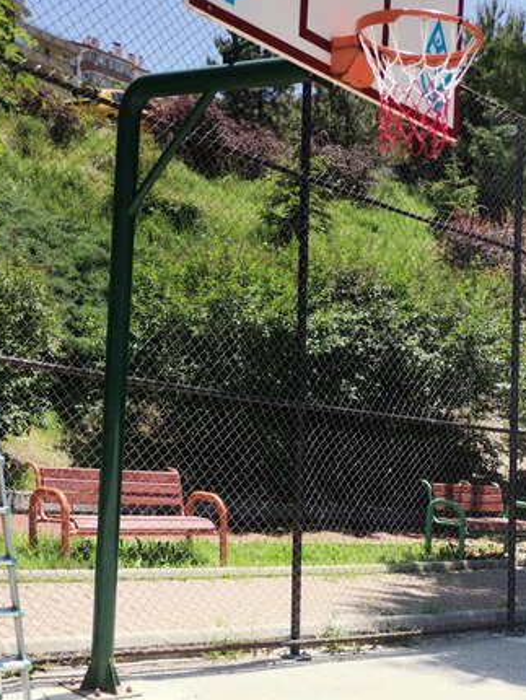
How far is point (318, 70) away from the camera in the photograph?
5447mm

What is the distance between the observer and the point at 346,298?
48.6 ft

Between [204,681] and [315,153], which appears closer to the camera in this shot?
[204,681]

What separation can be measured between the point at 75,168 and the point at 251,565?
518 inches

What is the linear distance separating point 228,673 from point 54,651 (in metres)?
1.03

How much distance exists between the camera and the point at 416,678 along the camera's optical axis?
6.45m

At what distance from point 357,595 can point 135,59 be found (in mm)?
5136

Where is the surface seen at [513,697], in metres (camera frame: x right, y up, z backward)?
(1.45, -2.01, -6.11)

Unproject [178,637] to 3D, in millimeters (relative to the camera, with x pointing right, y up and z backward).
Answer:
(-547, -1855, -6856)

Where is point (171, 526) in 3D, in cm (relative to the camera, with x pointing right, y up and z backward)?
(-86, -166, -1003)

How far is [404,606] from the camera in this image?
896 centimetres

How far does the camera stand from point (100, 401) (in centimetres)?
1456

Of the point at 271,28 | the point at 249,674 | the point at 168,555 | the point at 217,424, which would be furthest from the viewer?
the point at 217,424

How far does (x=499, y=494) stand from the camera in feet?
43.5

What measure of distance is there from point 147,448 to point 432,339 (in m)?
4.19

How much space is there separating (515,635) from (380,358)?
6478mm

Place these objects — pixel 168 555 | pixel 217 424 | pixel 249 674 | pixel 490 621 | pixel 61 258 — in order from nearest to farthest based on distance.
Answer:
pixel 249 674 → pixel 490 621 → pixel 168 555 → pixel 217 424 → pixel 61 258

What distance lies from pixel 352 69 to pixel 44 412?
9765 mm

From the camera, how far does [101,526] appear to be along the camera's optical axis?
580cm

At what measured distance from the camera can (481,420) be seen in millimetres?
15211

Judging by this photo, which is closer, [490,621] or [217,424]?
[490,621]

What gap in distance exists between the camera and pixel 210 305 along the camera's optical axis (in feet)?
46.1

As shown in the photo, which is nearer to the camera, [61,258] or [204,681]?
[204,681]
